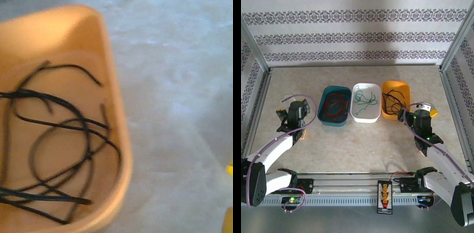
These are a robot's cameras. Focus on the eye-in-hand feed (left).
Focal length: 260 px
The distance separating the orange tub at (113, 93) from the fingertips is 127 mm.
